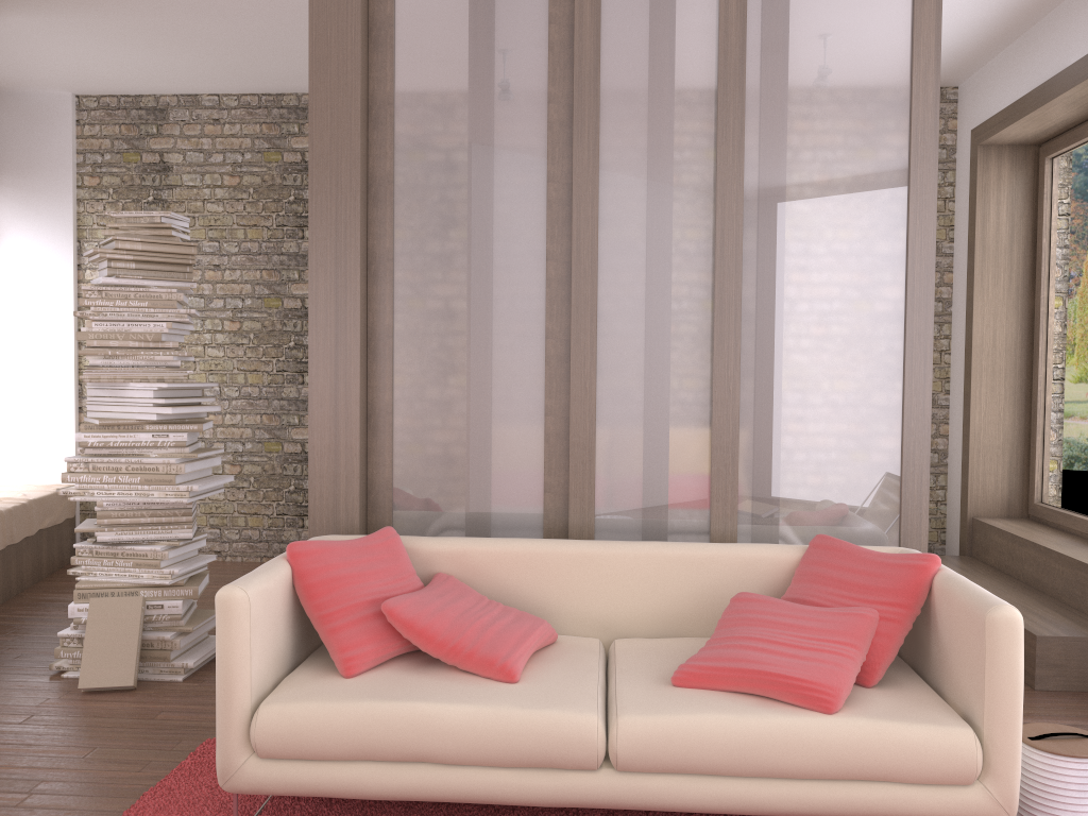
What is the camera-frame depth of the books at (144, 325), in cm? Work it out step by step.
Edges: (85, 325), (194, 328)
True size across the view ≈ 50.2 cm
Apparent size = √((194 - 85)² + (328 - 325)²) = 109 px
Focal length ≈ 940 px
Depth = focal length × true size / apparent size = 940 × 50.2 / 109 = 432.9 cm
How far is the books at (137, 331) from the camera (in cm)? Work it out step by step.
Edges: (82, 330), (190, 332)
True size across the view ≈ 50.1 cm
Apparent size = √((190 - 82)² + (332 - 330)²) = 108 px
Depth = focal length × true size / apparent size = 940 × 50.1 / 108 = 436.1 cm
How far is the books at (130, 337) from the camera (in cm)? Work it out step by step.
Edges: (77, 335), (184, 338)
True size across the view ≈ 49.8 cm
Apparent size = √((184 - 77)² + (338 - 335)²) = 107 px
Depth = focal length × true size / apparent size = 940 × 49.8 / 107 = 437.5 cm
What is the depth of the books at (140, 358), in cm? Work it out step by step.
Edges: (86, 357), (194, 360)
True size across the view ≈ 50.2 cm
Apparent size = √((194 - 86)² + (360 - 357)²) = 108 px
Depth = focal length × true size / apparent size = 940 × 50.2 / 108 = 436.9 cm
